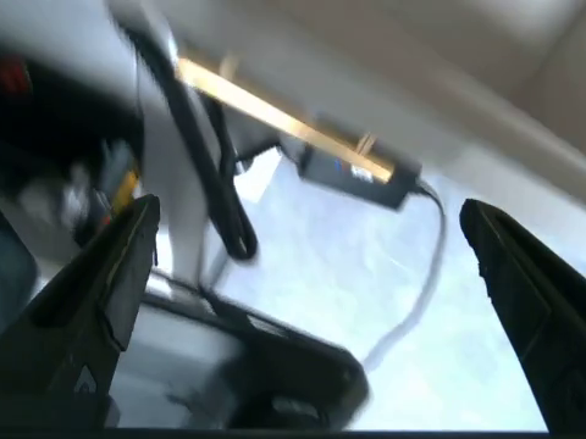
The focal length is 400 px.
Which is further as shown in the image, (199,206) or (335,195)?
(335,195)

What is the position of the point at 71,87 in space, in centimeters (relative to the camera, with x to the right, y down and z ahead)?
(-22.4, -13.4, 39.8)

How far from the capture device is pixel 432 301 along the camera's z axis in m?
0.874

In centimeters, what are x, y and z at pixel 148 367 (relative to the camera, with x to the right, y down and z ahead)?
(-10.8, 11.1, 29.7)

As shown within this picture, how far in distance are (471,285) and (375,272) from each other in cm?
22.7

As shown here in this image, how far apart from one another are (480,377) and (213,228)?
2.851ft

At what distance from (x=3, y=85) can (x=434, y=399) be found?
43.03 inches

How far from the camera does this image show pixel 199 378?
0.307m

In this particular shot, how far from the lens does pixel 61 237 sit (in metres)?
0.290

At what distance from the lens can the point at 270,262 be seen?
77.2 cm

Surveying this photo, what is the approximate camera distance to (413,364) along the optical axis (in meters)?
0.962

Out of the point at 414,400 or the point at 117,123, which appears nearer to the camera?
the point at 117,123

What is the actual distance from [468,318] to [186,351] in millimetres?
786

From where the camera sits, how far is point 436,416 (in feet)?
3.511

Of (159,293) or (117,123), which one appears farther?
(117,123)

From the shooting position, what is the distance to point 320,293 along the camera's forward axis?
0.825 meters

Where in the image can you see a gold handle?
(286, 116)

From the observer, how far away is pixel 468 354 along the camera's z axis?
97.2 centimetres
